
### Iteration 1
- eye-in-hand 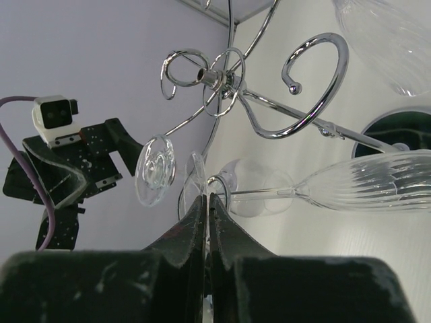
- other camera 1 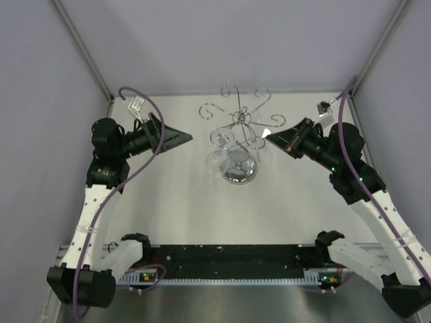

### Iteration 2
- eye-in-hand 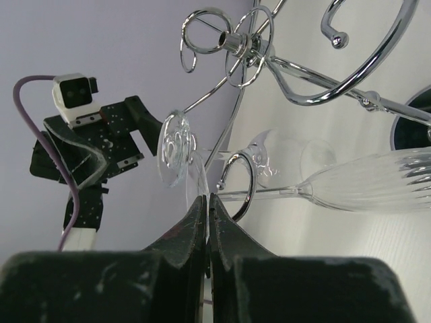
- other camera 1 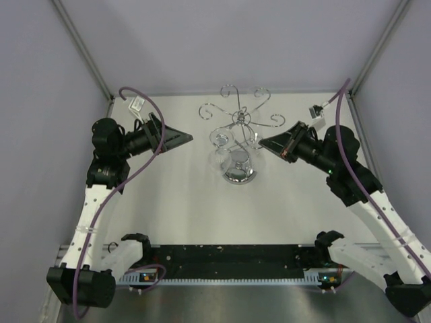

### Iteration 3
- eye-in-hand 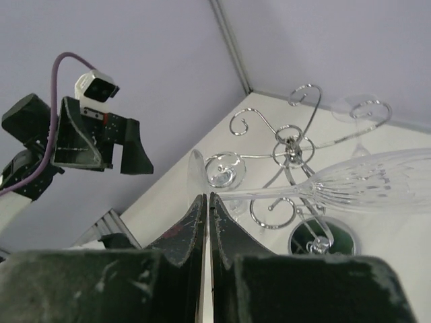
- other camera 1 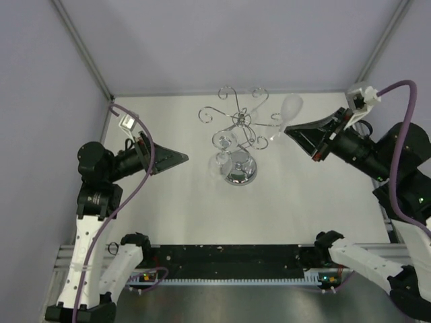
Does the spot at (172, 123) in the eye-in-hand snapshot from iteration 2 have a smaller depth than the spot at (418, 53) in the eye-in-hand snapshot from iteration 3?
yes
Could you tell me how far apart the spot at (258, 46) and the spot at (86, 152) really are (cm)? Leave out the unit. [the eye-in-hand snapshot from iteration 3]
76.5
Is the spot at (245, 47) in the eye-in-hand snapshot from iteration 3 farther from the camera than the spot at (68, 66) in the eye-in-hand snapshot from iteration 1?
yes
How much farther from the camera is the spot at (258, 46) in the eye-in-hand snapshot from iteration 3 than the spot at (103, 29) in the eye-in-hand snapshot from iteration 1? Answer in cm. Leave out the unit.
18.6
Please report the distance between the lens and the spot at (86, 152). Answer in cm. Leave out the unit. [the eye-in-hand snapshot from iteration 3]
35.3
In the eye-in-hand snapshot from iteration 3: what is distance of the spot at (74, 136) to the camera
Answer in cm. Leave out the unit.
36.8
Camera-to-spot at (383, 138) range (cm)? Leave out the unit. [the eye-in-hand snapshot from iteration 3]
69.6
